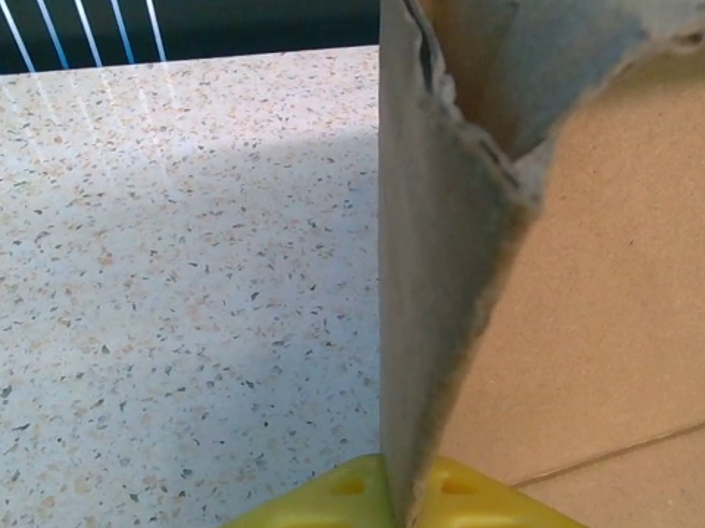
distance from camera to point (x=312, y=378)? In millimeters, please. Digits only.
212
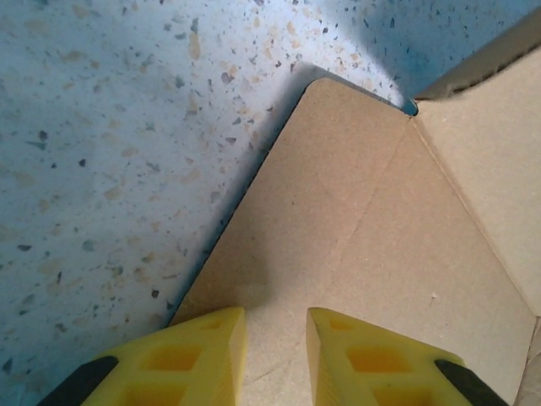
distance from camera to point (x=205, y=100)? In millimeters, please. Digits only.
83
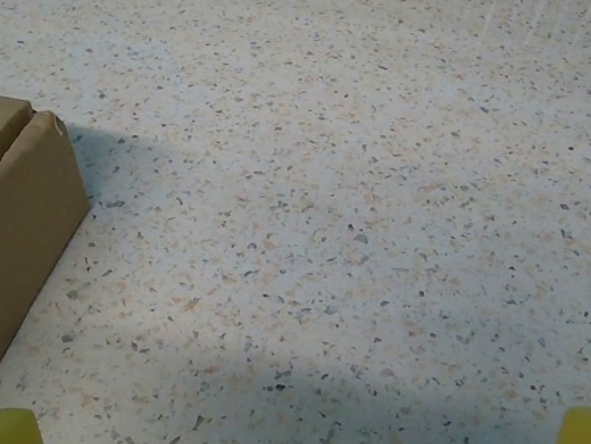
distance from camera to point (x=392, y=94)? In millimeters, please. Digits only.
266
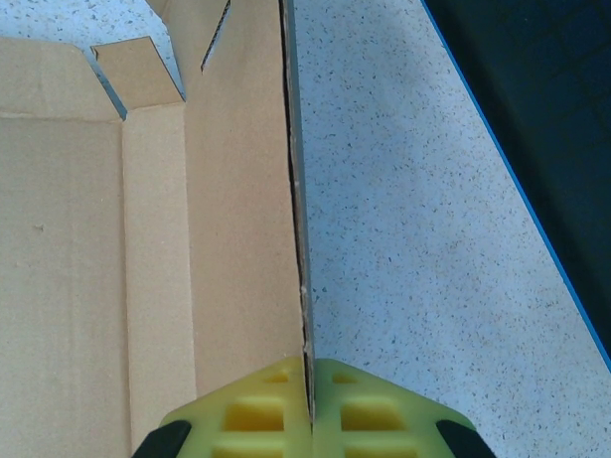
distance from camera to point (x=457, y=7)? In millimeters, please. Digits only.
417
